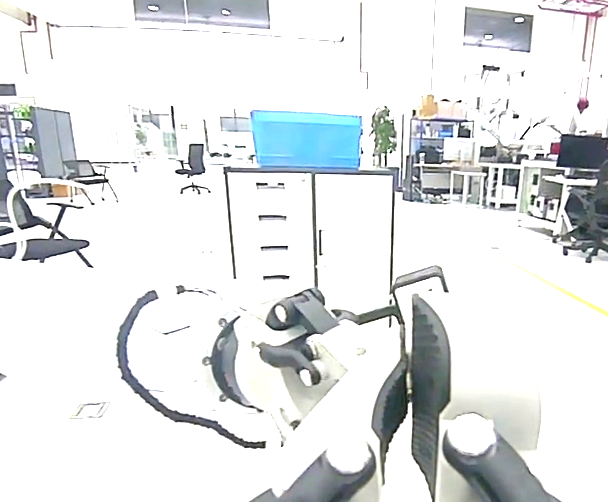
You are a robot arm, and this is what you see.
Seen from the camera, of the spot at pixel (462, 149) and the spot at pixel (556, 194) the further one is the spot at pixel (462, 149).
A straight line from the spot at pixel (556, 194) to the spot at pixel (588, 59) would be 3.50 metres long.
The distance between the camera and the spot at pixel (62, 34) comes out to 7.39 metres.
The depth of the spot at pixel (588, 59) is 6.75 metres.
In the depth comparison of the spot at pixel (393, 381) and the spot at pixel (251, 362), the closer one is the spot at pixel (393, 381).
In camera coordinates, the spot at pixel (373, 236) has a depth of 2.23 metres.
